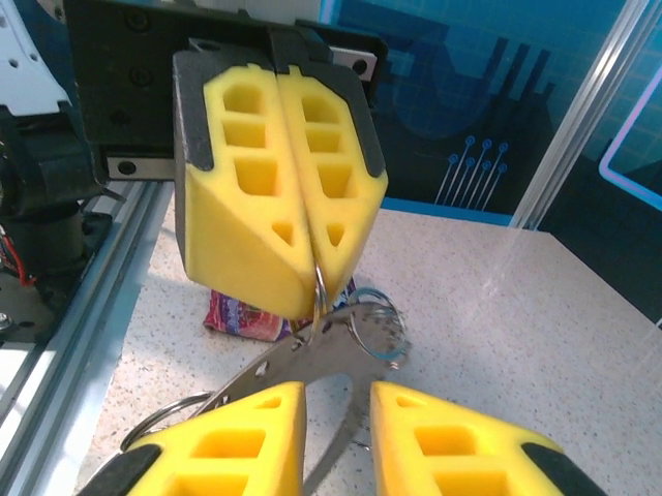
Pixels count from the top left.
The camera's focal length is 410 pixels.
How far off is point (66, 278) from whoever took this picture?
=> Close to 37.6cm.
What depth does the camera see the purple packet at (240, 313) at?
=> Depth: 38.3cm.
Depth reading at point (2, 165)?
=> It's roughly 29.2cm from the lens.
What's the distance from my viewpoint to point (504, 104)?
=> I'd estimate 71.8cm.
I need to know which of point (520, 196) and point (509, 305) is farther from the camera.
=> I'd go with point (520, 196).
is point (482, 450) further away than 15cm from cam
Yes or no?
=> No.
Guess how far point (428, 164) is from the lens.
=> Looks like 76.2cm.
